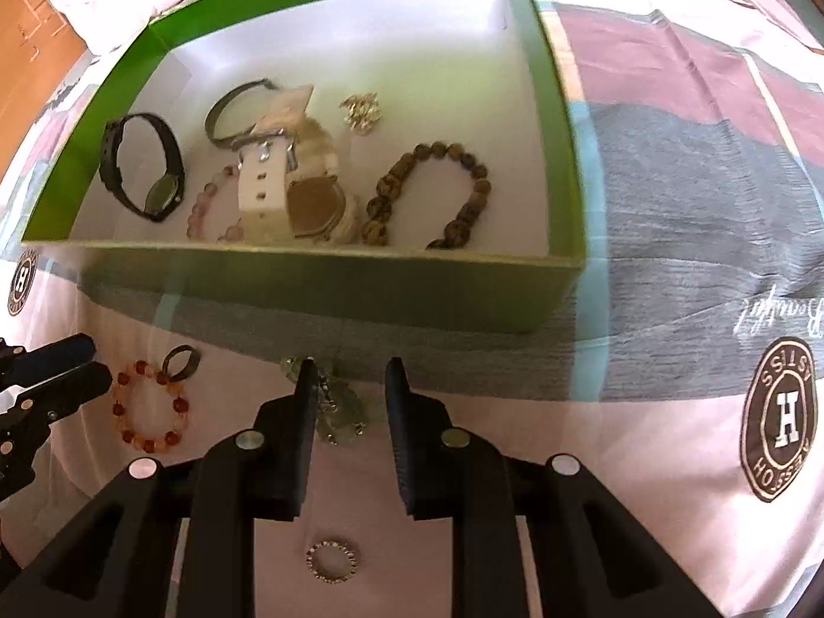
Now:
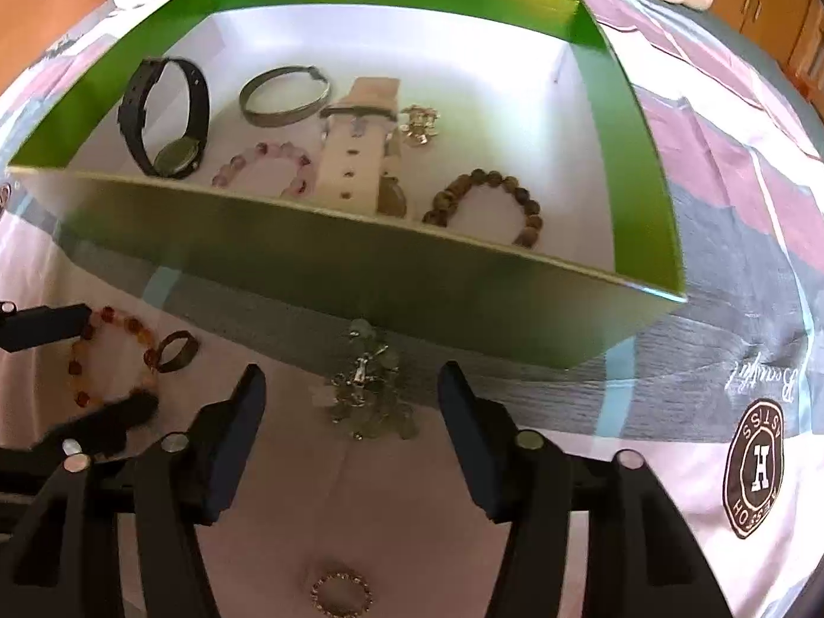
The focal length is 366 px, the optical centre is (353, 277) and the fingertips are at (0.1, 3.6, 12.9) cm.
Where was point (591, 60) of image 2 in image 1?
[521, 3]
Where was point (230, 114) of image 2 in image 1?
[201, 143]
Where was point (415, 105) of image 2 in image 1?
[355, 94]
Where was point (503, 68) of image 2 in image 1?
[450, 25]
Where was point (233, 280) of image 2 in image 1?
[216, 298]
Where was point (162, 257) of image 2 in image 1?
[164, 287]
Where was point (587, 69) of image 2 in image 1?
[519, 12]
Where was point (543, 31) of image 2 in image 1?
out of view
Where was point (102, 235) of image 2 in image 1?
[115, 278]
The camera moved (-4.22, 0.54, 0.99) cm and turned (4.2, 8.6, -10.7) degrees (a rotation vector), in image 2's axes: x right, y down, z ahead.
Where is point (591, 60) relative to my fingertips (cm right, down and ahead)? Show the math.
Same point in image 1: (521, 3)
Lens distortion: too large to triangulate
Depth by eye ≈ 13.2 cm
Right of the camera ≈ 12.2 cm
Down from the camera ≈ -11.1 cm
Offset = (right, down, depth) - fingertips = (12.2, -11.1, 13.2) - (0.1, 3.6, 12.9) = (12.1, -14.7, 0.3) cm
Would the fingertips close on that exact spot? no
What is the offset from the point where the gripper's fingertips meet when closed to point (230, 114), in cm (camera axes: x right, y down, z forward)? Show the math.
Same point in image 1: (201, 143)
Lens distortion: noticeable, but triangulation still works here
Corrected for the turn = (201, 143) rotated by (-4.2, -8.6, 10.7) degrees = (165, 132)
Disparity in x = 165 - 230 = -65 px
Pixels from centre = 165 - 353 = -188 px
Depth = (focal length * move right - pixels from centre * move ahead) / disparity = (366 * (-4.22) - (-188) * 0.99) / (-65) = (-1544.52 - (-186.12)) / (-65) = -1358.4 / (-65) = 20.9 cm
Right of the camera ≈ -7.9 cm
Down from the camera ≈ -10.6 cm
Offset = (right, down, depth) - fingertips = (-7.9, -10.6, 20.9) - (0.1, 3.6, 12.9) = (-8.0, -14.2, 8.0) cm
Would the fingertips close on that exact spot? no
